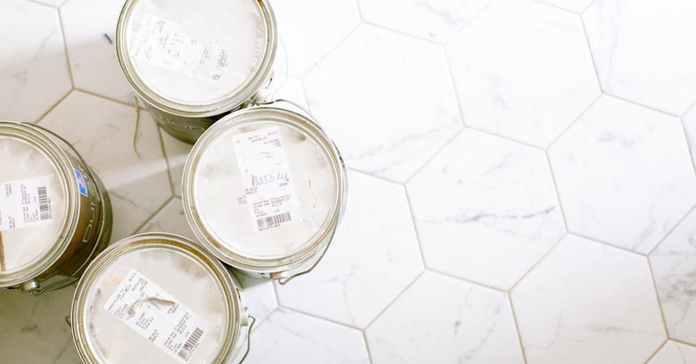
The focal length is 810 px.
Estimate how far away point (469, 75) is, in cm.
103.3
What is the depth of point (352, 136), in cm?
100.8
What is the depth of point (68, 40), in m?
0.981
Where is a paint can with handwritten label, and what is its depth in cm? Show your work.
Pixel: (266, 190)
Edge pixels: (254, 106), (281, 283)
Span in pixels = √((281 − 254)² + (283 − 106)²) = 179 px
Physical span ≈ 17.7 cm
Distance from the camera = focal length × physical span / span in pixels = 810 × 17.7 / 179 = 80.1 cm
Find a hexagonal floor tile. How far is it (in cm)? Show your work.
Pixel: (486, 208)
Edge pixels: (443, 150), (529, 267)
Span in pixels = √((529 − 443)² + (267 − 150)²) = 145 px
Physical span ≈ 18.4 cm
Distance from the camera = focal length × physical span / span in pixels = 810 × 18.4 / 145 = 102.8 cm
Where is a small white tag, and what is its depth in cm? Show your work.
Pixel: (266, 178)
Edge pixels: (256, 131), (277, 226)
Span in pixels = √((277 − 256)² + (226 − 131)²) = 97 px
Physical span ≈ 9.7 cm
Distance from the camera = focal length × physical span / span in pixels = 810 × 9.7 / 97 = 81.0 cm
